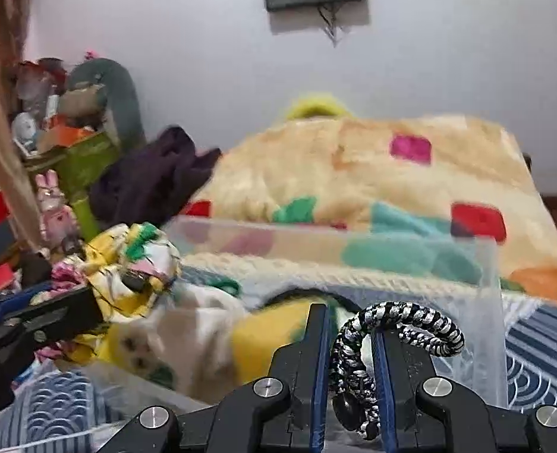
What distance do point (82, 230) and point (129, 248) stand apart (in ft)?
3.387

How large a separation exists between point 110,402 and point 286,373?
210 mm

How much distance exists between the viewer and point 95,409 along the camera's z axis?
0.229 m

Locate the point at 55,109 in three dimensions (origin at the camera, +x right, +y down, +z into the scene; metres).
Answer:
(-1.153, -0.574, 1.544)

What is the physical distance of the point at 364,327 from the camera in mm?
99

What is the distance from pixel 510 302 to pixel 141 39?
72.83 inches

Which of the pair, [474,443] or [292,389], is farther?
[292,389]

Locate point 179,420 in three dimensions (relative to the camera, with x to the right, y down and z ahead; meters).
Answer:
(-0.025, 0.044, 0.075)

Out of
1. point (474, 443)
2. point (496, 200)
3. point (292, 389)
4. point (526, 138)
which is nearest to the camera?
point (474, 443)

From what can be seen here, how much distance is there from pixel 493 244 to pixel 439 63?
4.443 ft

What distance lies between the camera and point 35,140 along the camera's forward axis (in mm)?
1531

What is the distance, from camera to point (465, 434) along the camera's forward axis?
0.183ft

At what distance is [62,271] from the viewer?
0.167 m

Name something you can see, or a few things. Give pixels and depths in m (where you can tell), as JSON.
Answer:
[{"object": "navy-and-white patterned cover", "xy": [553, 351], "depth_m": 0.187}, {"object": "black-and-white braided hair tie", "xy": [405, 321]}]

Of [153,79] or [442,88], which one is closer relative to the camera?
[442,88]

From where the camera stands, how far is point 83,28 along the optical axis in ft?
5.198

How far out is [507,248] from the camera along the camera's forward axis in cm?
42.5

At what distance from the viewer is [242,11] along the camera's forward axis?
1.383 metres
